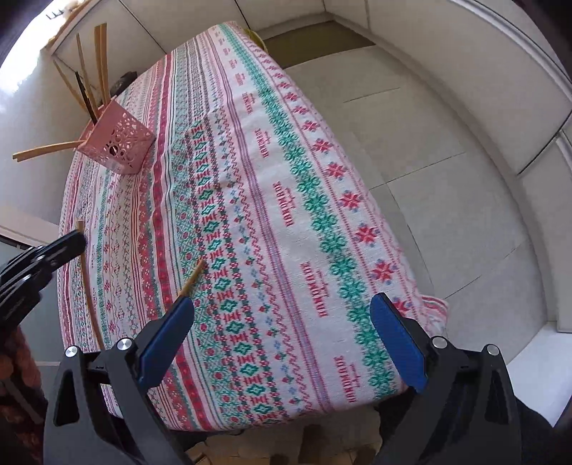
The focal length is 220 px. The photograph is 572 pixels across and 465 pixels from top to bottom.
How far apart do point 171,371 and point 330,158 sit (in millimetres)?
243

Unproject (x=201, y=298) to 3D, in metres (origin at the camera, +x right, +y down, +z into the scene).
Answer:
(-0.068, 0.052, 0.172)

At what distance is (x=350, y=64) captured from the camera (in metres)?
0.592

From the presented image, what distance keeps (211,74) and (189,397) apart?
0.431 m

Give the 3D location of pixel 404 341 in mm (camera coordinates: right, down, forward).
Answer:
(48, 41, 70)

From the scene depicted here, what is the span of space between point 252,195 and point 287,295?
87mm

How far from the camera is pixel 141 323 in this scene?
18.7 cm

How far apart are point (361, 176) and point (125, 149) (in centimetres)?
47.7

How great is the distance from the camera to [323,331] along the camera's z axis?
138 millimetres

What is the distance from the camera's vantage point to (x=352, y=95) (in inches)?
21.71

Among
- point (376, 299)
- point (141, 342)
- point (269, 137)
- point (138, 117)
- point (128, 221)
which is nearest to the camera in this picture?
point (141, 342)

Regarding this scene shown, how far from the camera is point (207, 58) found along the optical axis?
29.9 cm

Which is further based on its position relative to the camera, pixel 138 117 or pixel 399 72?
pixel 399 72

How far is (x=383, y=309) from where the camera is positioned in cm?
9.3

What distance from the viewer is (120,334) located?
19.3 cm

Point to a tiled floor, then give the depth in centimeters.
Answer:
(447,143), 43.5 centimeters

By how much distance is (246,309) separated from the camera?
0.159 meters

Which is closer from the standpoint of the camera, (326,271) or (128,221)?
(326,271)
